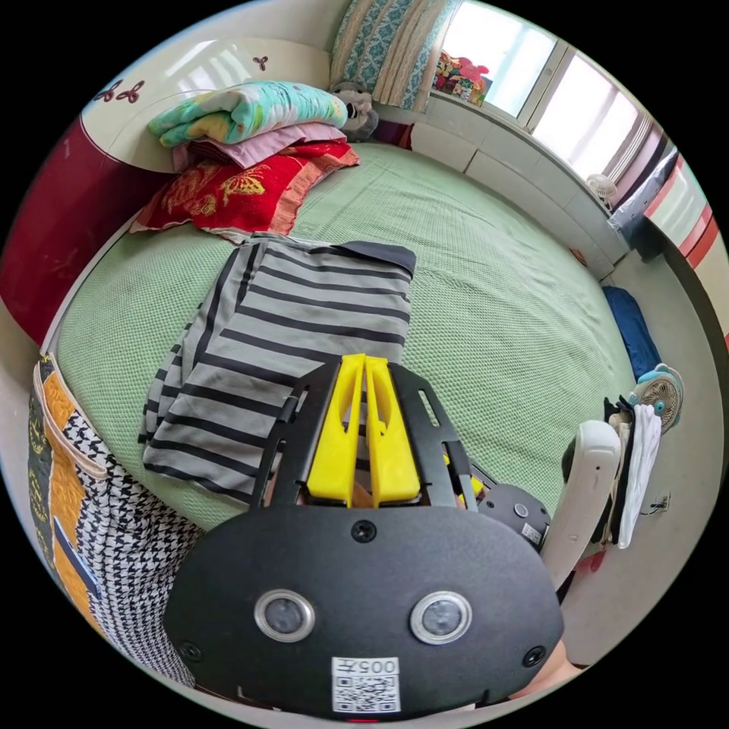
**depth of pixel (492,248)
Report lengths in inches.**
19.1 inches.

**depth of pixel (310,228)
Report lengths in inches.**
14.2 inches.

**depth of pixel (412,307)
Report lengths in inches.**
12.6 inches.

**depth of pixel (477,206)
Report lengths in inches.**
25.1 inches.

